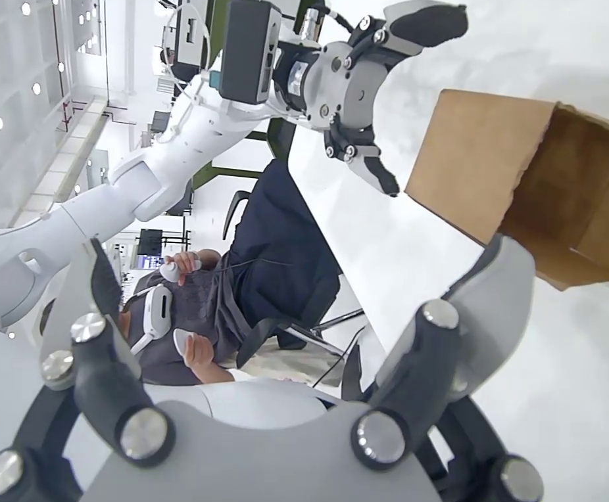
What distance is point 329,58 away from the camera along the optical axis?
0.831ft

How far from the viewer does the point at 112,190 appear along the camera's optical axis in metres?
0.463

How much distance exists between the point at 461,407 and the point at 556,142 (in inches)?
8.61

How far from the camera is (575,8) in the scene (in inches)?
7.71

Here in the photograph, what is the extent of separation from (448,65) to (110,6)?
7370 millimetres

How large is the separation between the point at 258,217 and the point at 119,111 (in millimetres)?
6834

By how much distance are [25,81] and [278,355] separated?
6.776 metres

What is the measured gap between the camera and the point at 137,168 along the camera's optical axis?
46.5 cm

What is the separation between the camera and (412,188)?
9.44 inches

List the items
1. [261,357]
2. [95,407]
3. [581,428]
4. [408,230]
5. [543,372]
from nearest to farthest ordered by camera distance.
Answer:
[95,407] → [581,428] → [543,372] → [408,230] → [261,357]

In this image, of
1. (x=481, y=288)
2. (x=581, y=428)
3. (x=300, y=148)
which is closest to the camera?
(x=481, y=288)

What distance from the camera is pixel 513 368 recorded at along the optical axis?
26.3 cm

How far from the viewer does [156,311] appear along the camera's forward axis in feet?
3.070

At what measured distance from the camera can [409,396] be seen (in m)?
0.070

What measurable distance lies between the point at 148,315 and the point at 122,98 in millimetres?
6996

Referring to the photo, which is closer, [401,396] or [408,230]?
[401,396]

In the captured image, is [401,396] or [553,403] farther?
[553,403]

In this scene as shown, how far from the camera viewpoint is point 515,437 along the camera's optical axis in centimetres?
26.1

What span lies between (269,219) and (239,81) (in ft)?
1.894

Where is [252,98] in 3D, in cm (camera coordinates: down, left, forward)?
(-11.1, 3.9, 21.4)

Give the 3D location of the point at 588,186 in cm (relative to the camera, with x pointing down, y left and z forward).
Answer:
(-4.1, -18.4, 20.1)

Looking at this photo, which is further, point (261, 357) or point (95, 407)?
point (261, 357)

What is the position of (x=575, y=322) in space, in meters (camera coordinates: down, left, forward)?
(0.049, -0.183, 0.220)
